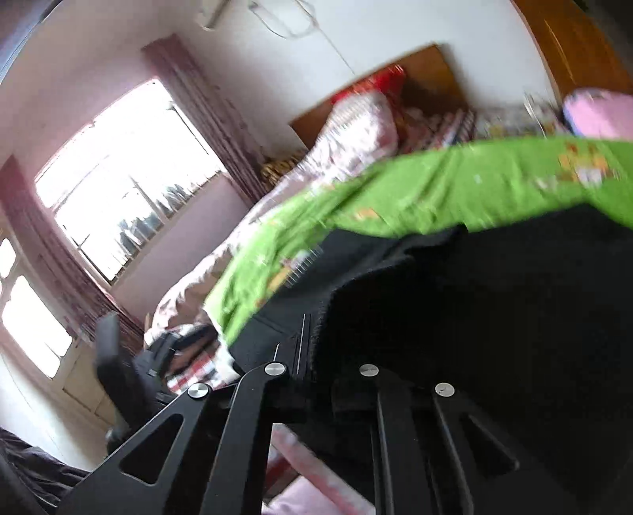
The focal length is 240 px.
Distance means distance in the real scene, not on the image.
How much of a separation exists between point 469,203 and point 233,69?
2.484 metres

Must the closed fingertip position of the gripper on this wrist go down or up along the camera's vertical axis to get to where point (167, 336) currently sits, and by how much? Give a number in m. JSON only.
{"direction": "down", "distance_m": 0.058}

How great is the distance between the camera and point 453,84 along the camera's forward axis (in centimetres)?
97.4

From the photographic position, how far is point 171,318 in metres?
0.831

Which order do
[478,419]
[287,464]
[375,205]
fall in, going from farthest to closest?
[375,205]
[287,464]
[478,419]

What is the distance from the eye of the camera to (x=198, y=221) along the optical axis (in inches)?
79.36

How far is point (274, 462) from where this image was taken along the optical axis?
0.178 meters

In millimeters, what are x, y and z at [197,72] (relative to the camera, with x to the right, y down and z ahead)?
(-1257, -1973, 1719)

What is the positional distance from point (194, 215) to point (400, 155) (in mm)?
1796

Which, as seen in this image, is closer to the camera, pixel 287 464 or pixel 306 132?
pixel 287 464

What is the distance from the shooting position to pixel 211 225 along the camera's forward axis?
81.88 inches

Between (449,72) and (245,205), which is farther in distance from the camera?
(245,205)

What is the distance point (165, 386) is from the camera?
199mm

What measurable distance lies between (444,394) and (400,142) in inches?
49.88

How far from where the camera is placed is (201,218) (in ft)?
6.653

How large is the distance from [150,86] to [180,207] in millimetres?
1520

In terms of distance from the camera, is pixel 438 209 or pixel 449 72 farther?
pixel 449 72

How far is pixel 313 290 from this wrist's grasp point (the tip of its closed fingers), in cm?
12.2

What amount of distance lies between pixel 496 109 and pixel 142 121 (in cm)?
294.5

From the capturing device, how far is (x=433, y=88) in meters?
1.071

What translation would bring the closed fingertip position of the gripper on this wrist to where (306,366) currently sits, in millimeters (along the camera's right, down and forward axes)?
(-6, 1, -45)

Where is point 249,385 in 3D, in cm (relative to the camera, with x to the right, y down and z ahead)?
(-2.3, 4.0, 7.0)

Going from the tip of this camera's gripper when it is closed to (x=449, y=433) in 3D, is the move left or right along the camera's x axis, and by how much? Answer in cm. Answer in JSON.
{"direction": "right", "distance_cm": 3.4}

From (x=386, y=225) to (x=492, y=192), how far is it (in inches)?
6.86

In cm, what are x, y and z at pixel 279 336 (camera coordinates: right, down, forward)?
(-3.7, 6.8, 21.9)

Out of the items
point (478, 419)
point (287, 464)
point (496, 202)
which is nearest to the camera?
point (478, 419)

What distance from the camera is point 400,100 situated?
113.1cm
